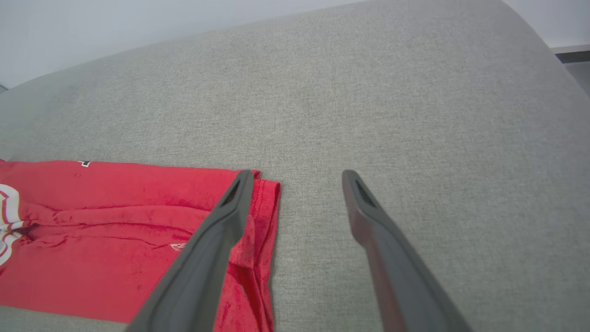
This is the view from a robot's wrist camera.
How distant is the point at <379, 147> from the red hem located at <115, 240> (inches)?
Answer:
10.5 inches.
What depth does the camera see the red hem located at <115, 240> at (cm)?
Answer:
21.0 centimetres.
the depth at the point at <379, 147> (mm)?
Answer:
209 millimetres.
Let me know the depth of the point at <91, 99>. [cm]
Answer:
34.1 centimetres.
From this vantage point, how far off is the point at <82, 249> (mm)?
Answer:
213 millimetres.
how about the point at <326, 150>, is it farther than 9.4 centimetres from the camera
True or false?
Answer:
True.
